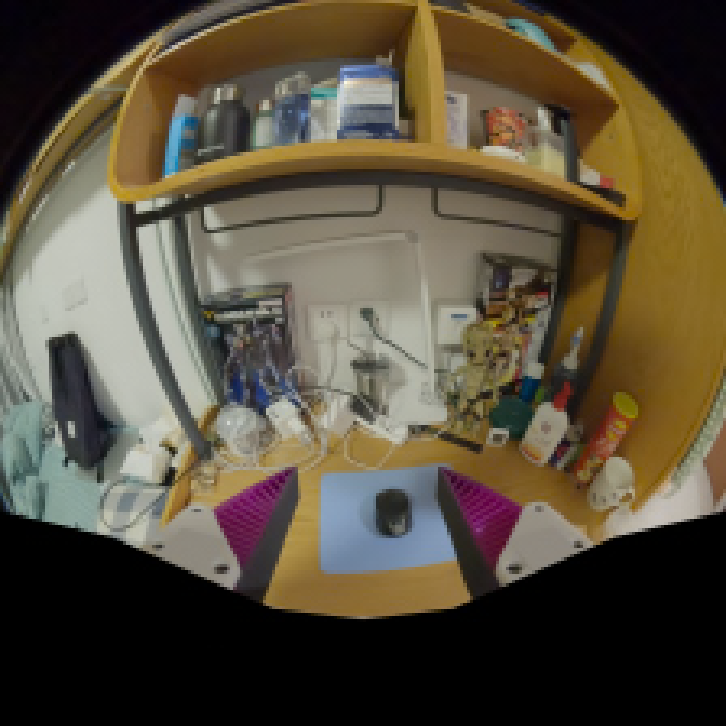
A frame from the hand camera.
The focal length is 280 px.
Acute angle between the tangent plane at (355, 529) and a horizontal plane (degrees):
1 deg
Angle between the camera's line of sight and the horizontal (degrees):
34 deg
